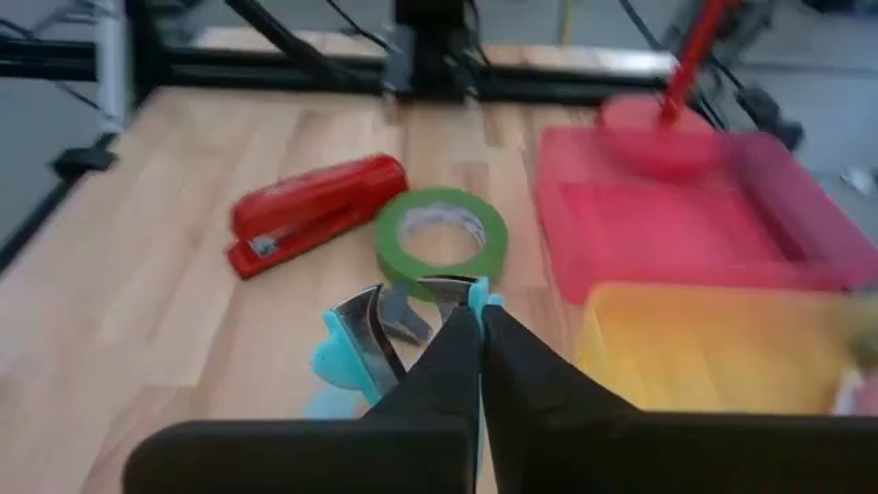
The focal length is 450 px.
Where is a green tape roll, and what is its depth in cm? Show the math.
Pixel: (425, 206)
Opposite edges: (378, 256), (502, 222)
Apparent span = √((502 − 378)² + (256 − 222)²) = 129 px
Actual span ≈ 11.9 cm
Distance from the camera = focal length × actual span ÷ apparent span = 450 × 11.9 ÷ 129 = 41.5 cm
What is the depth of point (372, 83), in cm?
58.6
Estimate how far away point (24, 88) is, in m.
0.569
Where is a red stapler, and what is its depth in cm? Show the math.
Pixel: (303, 210)
Opposite edges: (236, 241), (400, 166)
Apparent span = √((400 − 236)² + (241 − 166)²) = 180 px
Actual span ≈ 16.3 cm
Distance from the camera = focal length × actual span ÷ apparent span = 450 × 16.3 ÷ 180 = 40.8 cm
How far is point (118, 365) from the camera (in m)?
0.327
